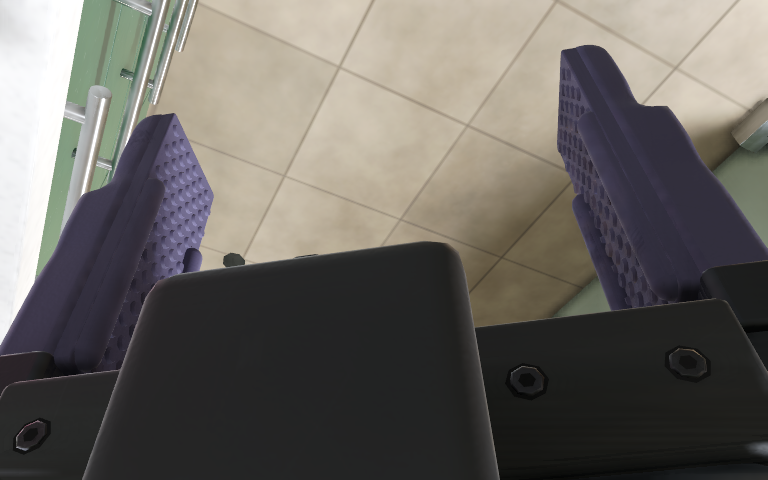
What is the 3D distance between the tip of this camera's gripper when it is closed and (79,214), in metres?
0.072

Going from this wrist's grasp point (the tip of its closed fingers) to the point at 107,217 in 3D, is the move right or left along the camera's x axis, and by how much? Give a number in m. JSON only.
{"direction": "left", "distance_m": 0.053}

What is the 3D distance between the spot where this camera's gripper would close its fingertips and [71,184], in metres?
0.284

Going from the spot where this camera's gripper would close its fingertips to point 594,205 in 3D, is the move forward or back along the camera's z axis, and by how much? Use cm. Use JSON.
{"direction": "back", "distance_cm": 2.7}

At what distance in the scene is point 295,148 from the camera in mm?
1327

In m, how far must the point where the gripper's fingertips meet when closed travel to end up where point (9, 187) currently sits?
0.171

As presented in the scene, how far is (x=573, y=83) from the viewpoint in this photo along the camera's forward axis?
5.26 inches

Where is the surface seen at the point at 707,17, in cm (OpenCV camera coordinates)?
(61.6, -42.4, 114.1)

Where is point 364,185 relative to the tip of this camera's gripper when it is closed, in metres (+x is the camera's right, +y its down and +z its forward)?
(-0.043, -0.099, 1.248)

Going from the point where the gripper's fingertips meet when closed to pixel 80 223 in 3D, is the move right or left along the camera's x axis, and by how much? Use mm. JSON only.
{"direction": "left", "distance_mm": 58}

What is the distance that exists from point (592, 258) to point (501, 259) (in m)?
1.485

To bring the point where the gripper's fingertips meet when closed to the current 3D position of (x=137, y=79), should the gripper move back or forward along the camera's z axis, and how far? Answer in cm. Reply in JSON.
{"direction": "forward", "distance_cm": 32.2}

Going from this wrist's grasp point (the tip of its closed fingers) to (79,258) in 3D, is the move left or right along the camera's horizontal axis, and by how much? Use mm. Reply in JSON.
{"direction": "left", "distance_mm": 54}

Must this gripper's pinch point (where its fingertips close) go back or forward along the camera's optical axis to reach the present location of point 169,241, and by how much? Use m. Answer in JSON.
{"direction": "back", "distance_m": 0.020}

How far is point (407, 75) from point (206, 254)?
712mm

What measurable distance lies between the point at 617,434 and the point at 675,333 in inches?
0.61

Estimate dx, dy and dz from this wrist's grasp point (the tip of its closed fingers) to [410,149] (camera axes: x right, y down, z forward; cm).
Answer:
(6.2, -17.3, 118.0)

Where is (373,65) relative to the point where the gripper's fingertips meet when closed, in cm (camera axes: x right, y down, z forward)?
(-1.8, -31.9, 103.8)

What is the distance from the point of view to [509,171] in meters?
1.384

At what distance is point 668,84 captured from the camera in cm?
123.8
